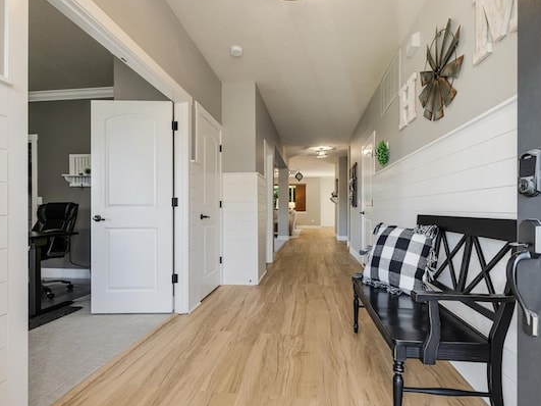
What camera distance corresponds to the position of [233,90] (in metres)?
3.91

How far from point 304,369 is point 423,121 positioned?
197 centimetres

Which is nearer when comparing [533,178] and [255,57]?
[533,178]

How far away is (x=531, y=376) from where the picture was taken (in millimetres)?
679

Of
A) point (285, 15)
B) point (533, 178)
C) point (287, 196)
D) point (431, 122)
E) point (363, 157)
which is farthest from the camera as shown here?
point (287, 196)

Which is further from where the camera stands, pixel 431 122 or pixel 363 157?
pixel 363 157

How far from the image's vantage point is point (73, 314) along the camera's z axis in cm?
270

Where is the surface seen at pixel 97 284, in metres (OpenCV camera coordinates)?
(-1.57, 0.74, 2.71)

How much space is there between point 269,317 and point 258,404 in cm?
118

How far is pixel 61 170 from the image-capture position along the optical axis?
4249mm

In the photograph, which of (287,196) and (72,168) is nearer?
(72,168)

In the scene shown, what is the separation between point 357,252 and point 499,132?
453 centimetres

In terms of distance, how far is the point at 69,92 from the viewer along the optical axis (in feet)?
13.6

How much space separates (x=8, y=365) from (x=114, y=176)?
6.18 feet

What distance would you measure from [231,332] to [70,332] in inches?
49.0

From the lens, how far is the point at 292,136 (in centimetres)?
692

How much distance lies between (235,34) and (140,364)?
2802 mm

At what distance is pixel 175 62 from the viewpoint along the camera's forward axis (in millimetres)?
2534

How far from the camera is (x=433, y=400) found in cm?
144

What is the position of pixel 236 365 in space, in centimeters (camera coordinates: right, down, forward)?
(-20, 99, 178)

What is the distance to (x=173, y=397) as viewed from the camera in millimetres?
1492

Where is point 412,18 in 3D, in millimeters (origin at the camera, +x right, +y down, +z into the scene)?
(1209, -1564, 2529)

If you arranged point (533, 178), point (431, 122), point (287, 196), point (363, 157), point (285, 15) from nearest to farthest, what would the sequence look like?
1. point (533, 178)
2. point (431, 122)
3. point (285, 15)
4. point (363, 157)
5. point (287, 196)
